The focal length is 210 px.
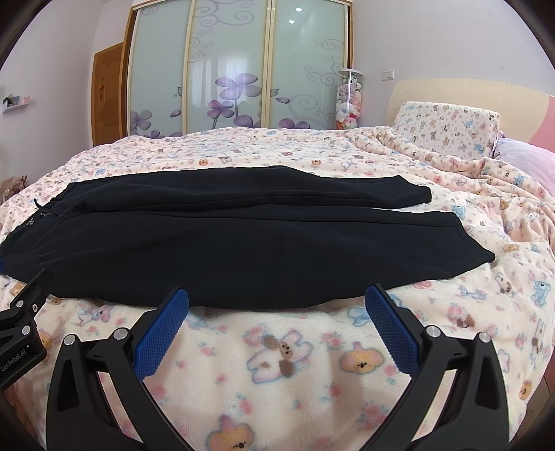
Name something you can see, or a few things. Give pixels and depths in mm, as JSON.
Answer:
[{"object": "pillow", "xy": [447, 128], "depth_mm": 642}]

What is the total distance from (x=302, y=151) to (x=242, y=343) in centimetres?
70.5

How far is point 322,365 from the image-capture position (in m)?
0.108

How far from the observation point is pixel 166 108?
1.811 m

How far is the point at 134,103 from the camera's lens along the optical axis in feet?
5.557

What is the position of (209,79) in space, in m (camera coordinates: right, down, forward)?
(-0.703, -1.494, 1.734)

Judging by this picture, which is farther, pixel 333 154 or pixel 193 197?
pixel 333 154

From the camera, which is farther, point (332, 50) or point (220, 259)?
point (332, 50)

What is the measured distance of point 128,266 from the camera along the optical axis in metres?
0.176

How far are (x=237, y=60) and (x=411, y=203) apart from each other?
7.222 feet

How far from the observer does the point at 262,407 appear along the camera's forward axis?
0.082 meters

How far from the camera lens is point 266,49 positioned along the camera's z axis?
5.371 feet

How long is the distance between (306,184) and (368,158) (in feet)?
1.468

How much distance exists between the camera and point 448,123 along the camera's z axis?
63.6 centimetres

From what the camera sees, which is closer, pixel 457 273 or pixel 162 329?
pixel 162 329

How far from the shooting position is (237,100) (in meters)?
1.895

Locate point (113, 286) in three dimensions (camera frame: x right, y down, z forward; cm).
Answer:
(-15.4, 5.7, 14.9)

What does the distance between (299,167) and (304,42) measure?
2.116 metres
